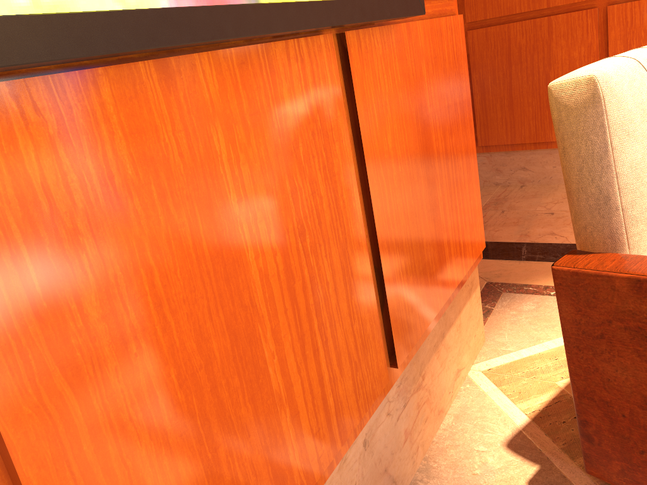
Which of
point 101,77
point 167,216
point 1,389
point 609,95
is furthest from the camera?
point 609,95

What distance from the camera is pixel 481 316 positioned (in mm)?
1982

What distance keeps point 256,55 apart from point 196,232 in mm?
295

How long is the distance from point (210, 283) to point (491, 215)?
9.14 ft

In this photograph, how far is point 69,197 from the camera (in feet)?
1.93

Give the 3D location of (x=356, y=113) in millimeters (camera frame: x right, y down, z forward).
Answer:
(69, -227, 1191)

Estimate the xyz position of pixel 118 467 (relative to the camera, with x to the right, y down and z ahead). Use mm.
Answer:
(-235, 283, 641)

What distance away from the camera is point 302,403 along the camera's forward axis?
96 cm

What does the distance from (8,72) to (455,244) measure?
1302 mm

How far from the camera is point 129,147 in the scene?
0.65 meters

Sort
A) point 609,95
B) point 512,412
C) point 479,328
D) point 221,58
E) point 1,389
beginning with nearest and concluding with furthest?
1. point 1,389
2. point 221,58
3. point 609,95
4. point 512,412
5. point 479,328

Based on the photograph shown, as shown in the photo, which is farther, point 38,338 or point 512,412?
point 512,412

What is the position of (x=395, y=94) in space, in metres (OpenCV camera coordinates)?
(0.16, -0.29, 1.27)

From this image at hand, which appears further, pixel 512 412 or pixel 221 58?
pixel 512 412

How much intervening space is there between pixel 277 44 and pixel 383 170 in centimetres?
42

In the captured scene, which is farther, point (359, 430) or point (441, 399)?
point (441, 399)

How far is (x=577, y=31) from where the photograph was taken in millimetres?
3254

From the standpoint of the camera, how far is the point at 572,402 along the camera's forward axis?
1631mm

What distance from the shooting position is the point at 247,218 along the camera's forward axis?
83 cm

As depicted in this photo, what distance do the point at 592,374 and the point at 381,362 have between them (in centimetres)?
46

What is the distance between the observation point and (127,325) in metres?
0.65

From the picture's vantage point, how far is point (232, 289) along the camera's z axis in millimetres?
804

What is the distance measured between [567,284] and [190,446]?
85 cm
